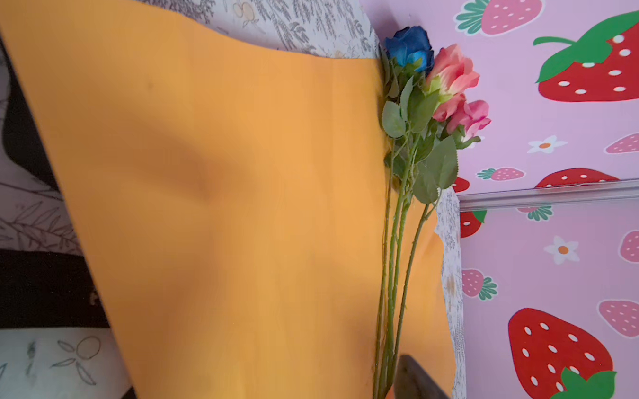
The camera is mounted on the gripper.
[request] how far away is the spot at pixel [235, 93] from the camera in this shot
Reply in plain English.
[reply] From the viewpoint of this photo, the spot at pixel [235, 93] is 186 millimeters away.
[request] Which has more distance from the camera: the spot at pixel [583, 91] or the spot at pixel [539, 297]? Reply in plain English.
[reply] Given the spot at pixel [539, 297] and the spot at pixel [583, 91], the farther one from the lens is the spot at pixel [539, 297].
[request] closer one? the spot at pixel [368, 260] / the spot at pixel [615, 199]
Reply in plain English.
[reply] Checking the spot at pixel [368, 260] against the spot at pixel [615, 199], the one with less depth is the spot at pixel [368, 260].
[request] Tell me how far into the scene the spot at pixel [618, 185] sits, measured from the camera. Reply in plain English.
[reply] The depth at the spot at pixel [618, 185] is 769 millimeters.
